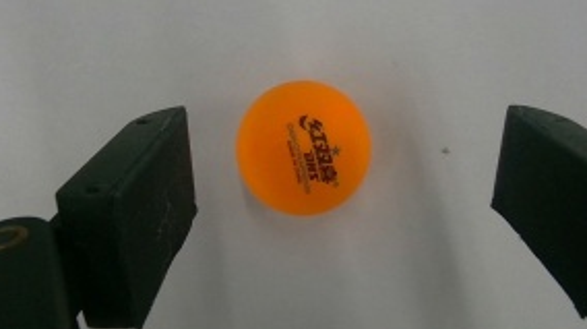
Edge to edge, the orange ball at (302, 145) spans 1.5 in.
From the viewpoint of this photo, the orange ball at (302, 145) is 4.6 in away.
